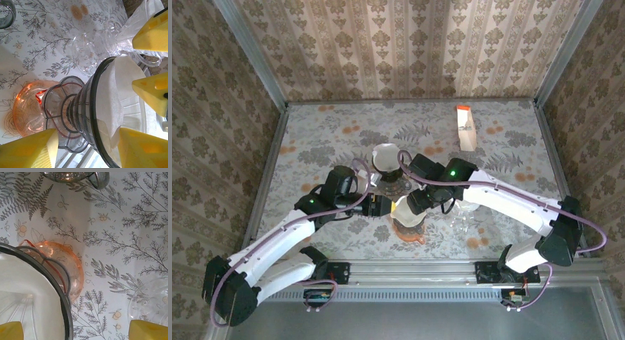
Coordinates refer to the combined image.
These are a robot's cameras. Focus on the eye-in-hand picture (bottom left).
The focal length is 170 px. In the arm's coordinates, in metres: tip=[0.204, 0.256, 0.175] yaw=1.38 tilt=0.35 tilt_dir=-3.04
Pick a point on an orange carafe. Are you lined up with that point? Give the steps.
Orange carafe: at (75, 269)
Going straight down, the gripper lands at: (85, 277)
Error right in the image ≈ -0.016 m
Error up in the image ≈ 0.012 m
Image right, in the arm's axes = (cos(yaw), sin(yaw)) = (cos(1.38), sin(1.38)) = (0.190, 0.982)
Image up, in the arm's axes = (-sin(yaw), cos(yaw)) = (-0.982, 0.190)
Move = error right * image right + error up * image up = -0.016 * (0.190, 0.982) + 0.012 * (-0.982, 0.190) = (-0.015, -0.013) m
Goal = tip + move = (0.204, 0.256) + (-0.015, -0.013) = (0.189, 0.243) m
Length of the move = sqrt((-0.015)^2 + (-0.013)^2) = 0.01985 m
Lined up (within 0.02 m)? 0.01985 < 0.02, so yes
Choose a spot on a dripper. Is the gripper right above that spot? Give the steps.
Dripper: at (65, 307)
Going straight down, the gripper lands at: (85, 277)
Error right in the image ≈ -0.005 m
Error up in the image ≈ 0.012 m, ignoring height (the point only appears below the landing spot because of the viewpoint)
Image right, in the arm's axes = (cos(yaw), sin(yaw)) = (cos(1.38), sin(1.38)) = (0.190, 0.982)
Image up, in the arm's axes = (-sin(yaw), cos(yaw)) = (-0.982, 0.190)
Move = error right * image right + error up * image up = -0.005 * (0.190, 0.982) + 0.012 * (-0.982, 0.190) = (-0.013, -0.003) m
Goal = tip + move = (0.204, 0.256) + (-0.013, -0.003) = (0.191, 0.253) m
Length of the move = sqrt((-0.013)^2 + (-0.003)^2) = 0.013 m
Lined up (within 0.02 m)? 0.013 < 0.02, so yes
